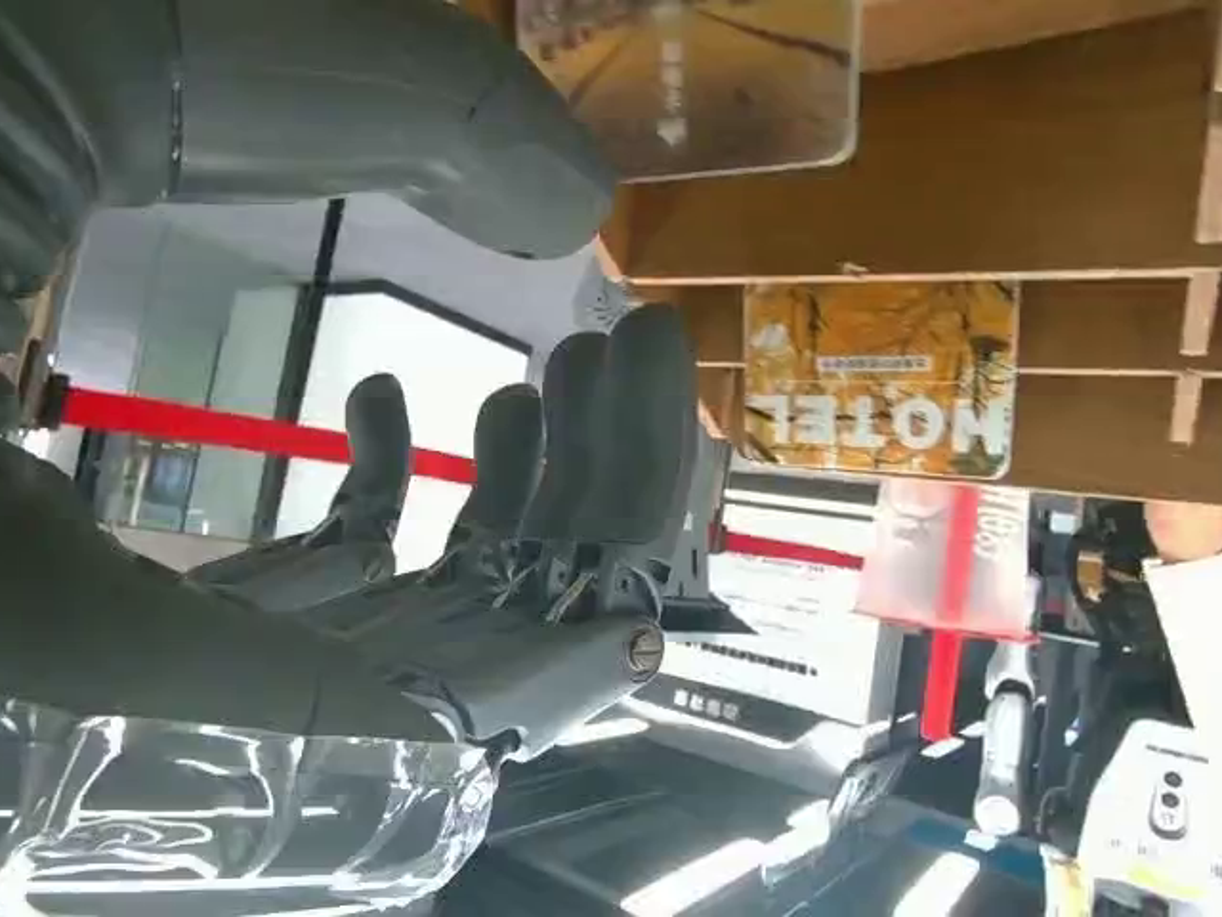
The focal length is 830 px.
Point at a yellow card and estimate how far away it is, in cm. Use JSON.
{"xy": [879, 379], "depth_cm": 16.7}
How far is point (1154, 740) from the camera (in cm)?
158.5
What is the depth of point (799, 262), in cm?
15.2
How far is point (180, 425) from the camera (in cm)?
106.0
